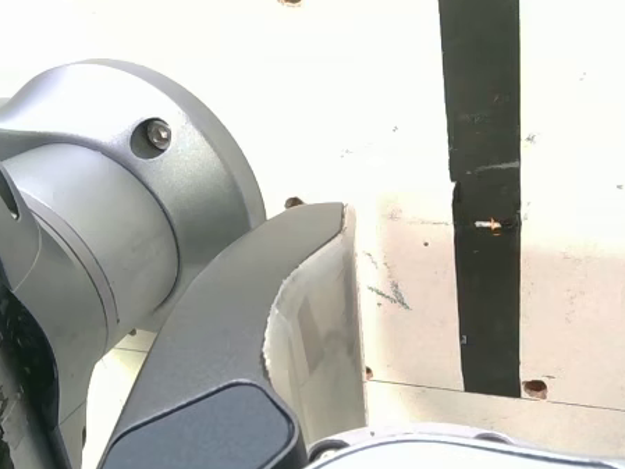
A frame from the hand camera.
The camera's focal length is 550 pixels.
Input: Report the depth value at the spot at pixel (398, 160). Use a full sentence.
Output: The spot at pixel (398, 160) appears at a camera distance of 16.4 centimetres.
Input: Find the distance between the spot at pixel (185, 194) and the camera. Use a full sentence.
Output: In camera coordinates, the spot at pixel (185, 194) has a depth of 17.7 centimetres.
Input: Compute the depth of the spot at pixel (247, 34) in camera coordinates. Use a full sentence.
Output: From the viewpoint of this photo, the spot at pixel (247, 34) is 16.4 centimetres away.
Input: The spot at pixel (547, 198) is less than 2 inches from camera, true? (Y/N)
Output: N
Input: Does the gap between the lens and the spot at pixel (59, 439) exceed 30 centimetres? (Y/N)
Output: N
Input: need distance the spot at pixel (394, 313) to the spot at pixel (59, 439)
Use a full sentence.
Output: The Euclidean distance from the spot at pixel (394, 313) to the spot at pixel (59, 439) measures 11.0 centimetres.
